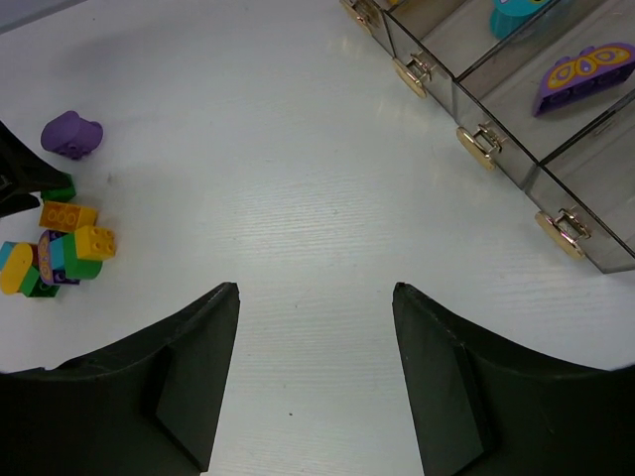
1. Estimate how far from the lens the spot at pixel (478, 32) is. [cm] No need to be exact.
32 centimeters
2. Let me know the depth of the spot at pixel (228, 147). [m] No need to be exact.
0.40 meters
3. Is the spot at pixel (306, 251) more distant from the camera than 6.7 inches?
yes
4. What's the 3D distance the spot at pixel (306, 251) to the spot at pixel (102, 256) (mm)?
230 millimeters
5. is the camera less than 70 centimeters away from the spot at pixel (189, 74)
yes
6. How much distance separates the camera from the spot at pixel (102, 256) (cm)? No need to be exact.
42 centimeters
